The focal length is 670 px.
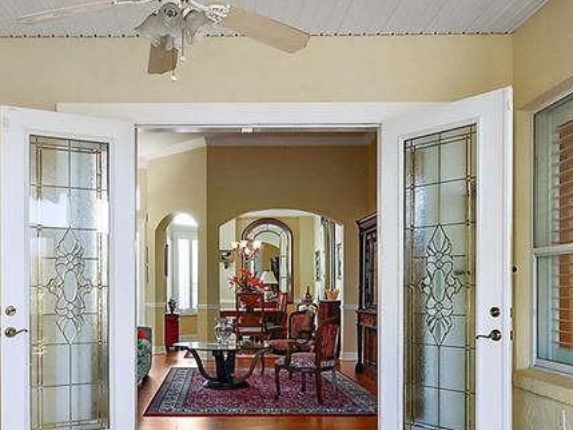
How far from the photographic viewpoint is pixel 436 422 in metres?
4.42

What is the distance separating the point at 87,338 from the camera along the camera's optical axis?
4455mm

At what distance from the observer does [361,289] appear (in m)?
10.2

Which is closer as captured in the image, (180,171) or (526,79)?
(526,79)

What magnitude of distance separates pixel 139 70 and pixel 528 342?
10.7 ft

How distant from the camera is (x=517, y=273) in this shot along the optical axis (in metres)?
4.73

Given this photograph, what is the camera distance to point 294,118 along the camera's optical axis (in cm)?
485

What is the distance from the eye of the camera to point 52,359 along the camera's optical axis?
4325 millimetres

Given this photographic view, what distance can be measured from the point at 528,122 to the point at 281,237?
1295 cm

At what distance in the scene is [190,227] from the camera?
1482 centimetres

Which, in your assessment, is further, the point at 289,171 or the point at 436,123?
the point at 289,171

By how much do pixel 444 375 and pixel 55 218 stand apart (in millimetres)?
2793

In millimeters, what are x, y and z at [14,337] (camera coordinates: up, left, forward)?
(-773, 1736, 4035)

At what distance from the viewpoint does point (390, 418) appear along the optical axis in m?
4.59

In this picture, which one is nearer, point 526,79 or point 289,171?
point 526,79

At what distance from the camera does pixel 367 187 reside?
10.9 meters

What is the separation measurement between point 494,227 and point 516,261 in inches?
28.1

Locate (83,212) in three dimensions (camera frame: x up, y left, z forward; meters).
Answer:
(0.01, 1.40, 4.50)

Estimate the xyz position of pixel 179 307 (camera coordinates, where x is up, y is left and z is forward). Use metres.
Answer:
(-2.02, 2.34, 14.20)

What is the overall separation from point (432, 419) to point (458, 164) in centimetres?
168

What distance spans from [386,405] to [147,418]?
2.45 meters
